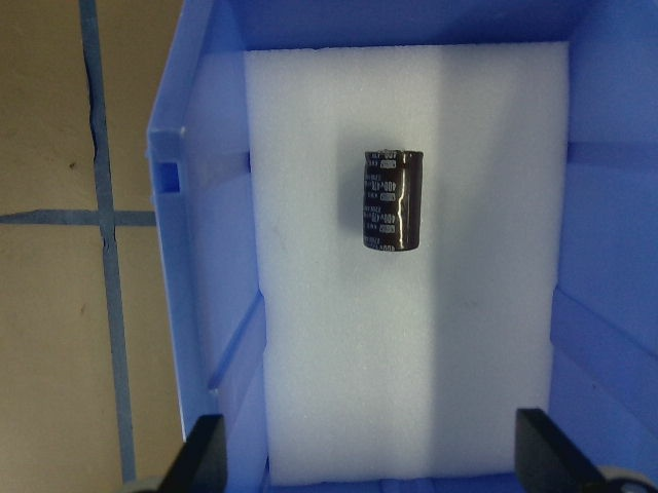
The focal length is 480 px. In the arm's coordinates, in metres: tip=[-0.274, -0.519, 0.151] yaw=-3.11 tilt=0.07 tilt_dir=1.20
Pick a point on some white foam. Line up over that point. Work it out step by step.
White foam: at (411, 359)
Where the gripper would land: (357, 306)
Error right in the picture ≈ 0.034 m
Error up in the picture ≈ -0.036 m
Picture right, in the arm's axes = (cos(yaw), sin(yaw)) = (cos(-3.11), sin(-3.11)) = (-1.000, -0.032)
Picture up, in the arm's axes = (-sin(yaw), cos(yaw)) = (0.032, -1.000)
Move = error right * picture right + error up * picture up = 0.034 * (-1.000, -0.032) + (-0.036) * (0.032, -1.000) = (-0.035, 0.035) m
Target = tip + move = (-0.274, -0.519) + (-0.035, 0.035) = (-0.309, -0.484) m
Length of the move = sqrt((-0.035)^2 + 0.035^2) = 0.049 m
Already lined up (within 0.02 m)? 0.049 >= 0.02, so no
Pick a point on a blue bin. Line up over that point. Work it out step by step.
Blue bin: at (607, 153)
Where the gripper would land: (357, 306)
Error right in the picture ≈ 0.126 m
Error up in the picture ≈ 0.089 m
Picture right, in the arm's axes = (cos(yaw), sin(yaw)) = (cos(-3.11), sin(-3.11)) = (-1.000, -0.032)
Picture up, in the arm's axes = (-sin(yaw), cos(yaw)) = (0.032, -1.000)
Move = error right * picture right + error up * picture up = 0.126 * (-1.000, -0.032) + 0.089 * (0.032, -1.000) = (-0.123, -0.093) m
Target = tip + move = (-0.274, -0.519) + (-0.123, -0.093) = (-0.397, -0.612) m
Length of the move = sqrt((-0.123)^2 + (-0.093)^2) = 0.154 m
Already lined up (within 0.02 m)? 0.154 >= 0.02, so no
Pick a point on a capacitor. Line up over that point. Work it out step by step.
Capacitor: at (391, 200)
Where the gripper would land: (357, 306)
Error right in the picture ≈ 0.016 m
Error up in the picture ≈ 0.069 m
Picture right, in the arm's axes = (cos(yaw), sin(yaw)) = (cos(-3.11), sin(-3.11)) = (-1.000, -0.032)
Picture up, in the arm's axes = (-sin(yaw), cos(yaw)) = (0.032, -1.000)
Move = error right * picture right + error up * picture up = 0.016 * (-1.000, -0.032) + 0.069 * (0.032, -1.000) = (-0.014, -0.070) m
Target = tip + move = (-0.274, -0.519) + (-0.014, -0.070) = (-0.288, -0.589) m
Length of the move = sqrt((-0.014)^2 + (-0.070)^2) = 0.071 m
Already lined up (within 0.02 m)? 0.071 >= 0.02, so no
